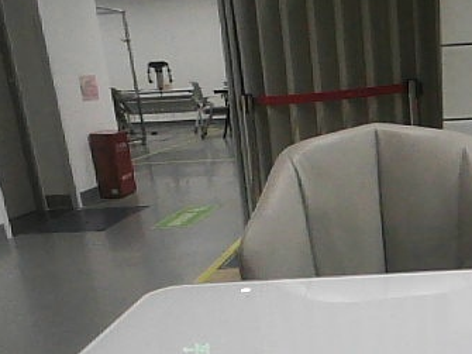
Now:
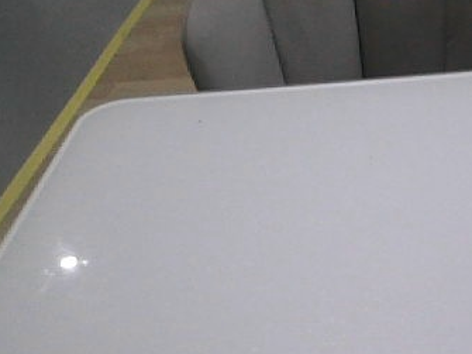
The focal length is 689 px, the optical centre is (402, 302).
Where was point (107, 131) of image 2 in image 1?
[165, 301]
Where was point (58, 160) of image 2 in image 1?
[119, 317]
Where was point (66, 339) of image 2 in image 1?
out of view
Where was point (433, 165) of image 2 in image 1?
[444, 319]
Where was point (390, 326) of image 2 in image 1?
out of view
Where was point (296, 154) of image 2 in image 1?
[326, 313]
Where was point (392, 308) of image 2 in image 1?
out of view
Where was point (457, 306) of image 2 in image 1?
out of view
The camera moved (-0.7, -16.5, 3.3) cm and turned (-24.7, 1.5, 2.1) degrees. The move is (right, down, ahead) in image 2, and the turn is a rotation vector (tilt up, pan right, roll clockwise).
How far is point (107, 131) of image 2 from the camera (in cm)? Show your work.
Same point in image 1: (165, 301)
Lens distortion: small
Without the rotation = (165, 301) rotated by (24.7, -1.5, -2.1) degrees = (114, -7)
Disparity in y = -7 - 131 = -138 px
Pixels from centre = -7 - 302 = -309 px
Depth = (focal length × move down - pixels from centre × move ahead) / disparity = (689 × (-16.5) - (-309) × 3.3) / (-138) = (-11368.5 - (-1019.7)) / (-138) = -10348.8 / (-138) = 75.0 cm
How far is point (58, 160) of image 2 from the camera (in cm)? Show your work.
Same point in image 1: (119, 317)
Lens distortion: small
Without the rotation = (119, 317) rotated by (24.7, -1.5, -2.1) degrees = (67, 14)
Disparity in y = 14 - 160 = -146 px
Pixels from centre = 14 - 302 = -288 px
Depth = (focal length × move down - pixels from centre × move ahead) / disparity = (689 × (-16.5) - (-288) × 3.3) / (-146) = (-11368.5 - (-950.4)) / (-146) = -10418.1 / (-146) = 71.4 cm
